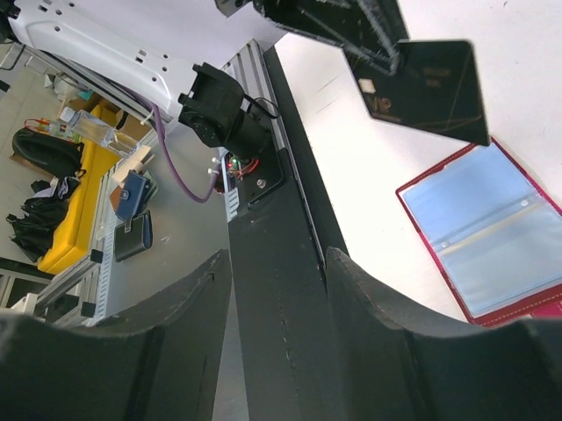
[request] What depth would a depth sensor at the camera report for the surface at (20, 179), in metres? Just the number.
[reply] 2.50
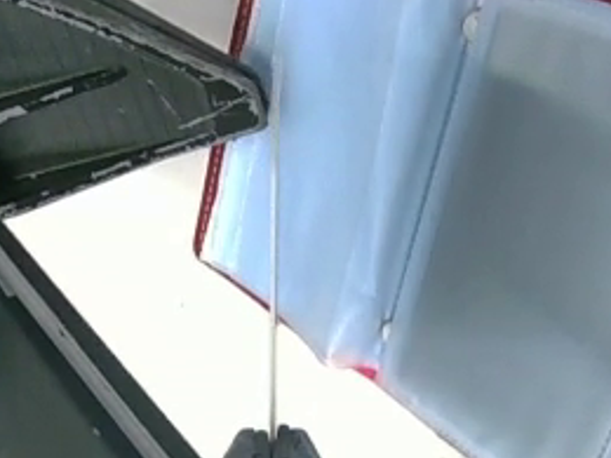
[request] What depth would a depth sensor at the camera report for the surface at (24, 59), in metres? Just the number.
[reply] 0.22
